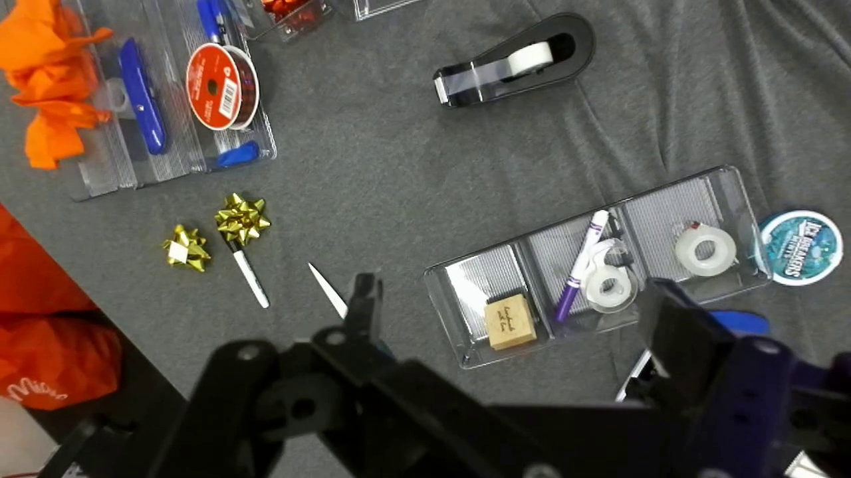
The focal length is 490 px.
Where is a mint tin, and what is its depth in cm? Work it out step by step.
Pixel: (802, 246)
Endpoints: (794, 210), (814, 282)
Size in the image = sqrt((814 - 794)^2 + (282 - 210)^2) = 75 px
Real size: about 8.1 cm
Depth = focal length * real size / size in the image = 490 * 8.1 / 75 = 52.9 cm
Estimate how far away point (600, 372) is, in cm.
59.3
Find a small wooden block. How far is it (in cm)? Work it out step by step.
Pixel: (510, 322)
Endpoints: (502, 298), (516, 347)
Size in the image = sqrt((516 - 502)^2 + (347 - 298)^2) = 51 px
Real size: about 5.9 cm
Depth = focal length * real size / size in the image = 490 * 5.9 / 51 = 56.7 cm
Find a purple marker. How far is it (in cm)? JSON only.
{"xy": [581, 268], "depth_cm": 56.6}
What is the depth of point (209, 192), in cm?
67.3
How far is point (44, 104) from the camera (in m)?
0.588
